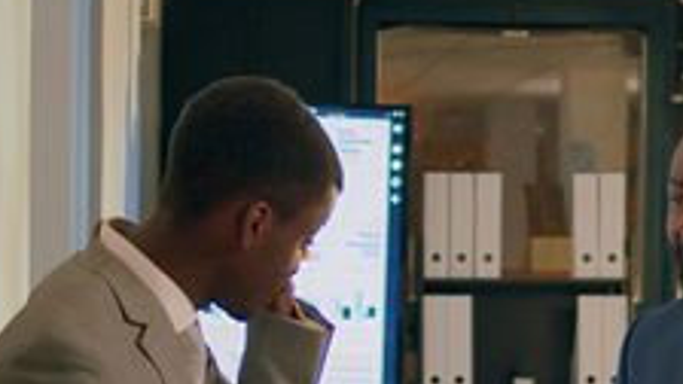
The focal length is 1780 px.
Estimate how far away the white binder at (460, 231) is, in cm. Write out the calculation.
Edges: (462, 172), (462, 278)
Real size ≈ 34.7 cm
Size in pixels = 278 − 172 = 106 px
Distance from the camera = focal length × real size / size in pixels = 1780 × 34.7 / 106 = 582.7 cm
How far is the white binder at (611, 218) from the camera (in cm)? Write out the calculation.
Edges: (612, 172), (610, 278)
Real size ≈ 34.9 cm
Size in pixels = √((612 − 610)² + (278 − 172)²) = 106 px
Distance from the camera = focal length × real size / size in pixels = 1780 × 34.9 / 106 = 586.1 cm
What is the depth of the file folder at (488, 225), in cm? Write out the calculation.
Edges: (488, 171), (488, 279)
Real size ≈ 35.0 cm
Size in pixels = 279 − 171 = 108 px
Distance from the camera = focal length × real size / size in pixels = 1780 × 35.0 / 108 = 576.9 cm
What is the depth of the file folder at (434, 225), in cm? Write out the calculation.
Edges: (436, 171), (435, 279)
Real size ≈ 35.0 cm
Size in pixels = √((436 − 435)² + (279 − 171)²) = 108 px
Distance from the camera = focal length × real size / size in pixels = 1780 × 35.0 / 108 = 576.9 cm
